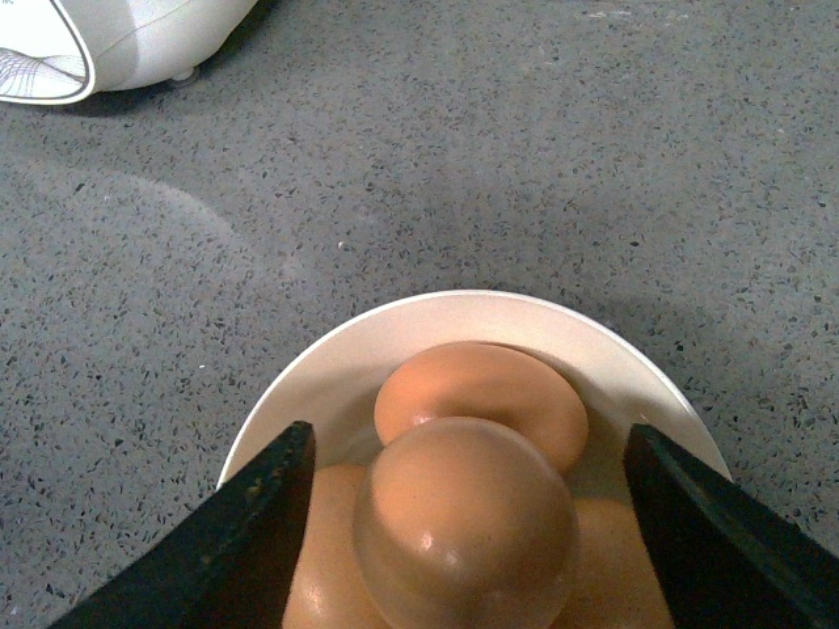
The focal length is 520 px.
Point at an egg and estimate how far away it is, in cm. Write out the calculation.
Position in the image: (496, 383)
Endpoints: (383, 385), (587, 418)
Size in the image = √((587 − 383)² + (418 − 385)²) = 207 px
Physical size ≈ 5.3 cm
Depth = focal length × physical size / size in the image = 520 × 5.3 / 207 = 13.3 cm
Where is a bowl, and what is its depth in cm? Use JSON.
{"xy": [328, 387], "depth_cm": 13.9}
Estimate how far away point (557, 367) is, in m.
0.14
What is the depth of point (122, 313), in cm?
20.8
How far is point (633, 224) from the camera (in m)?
0.19
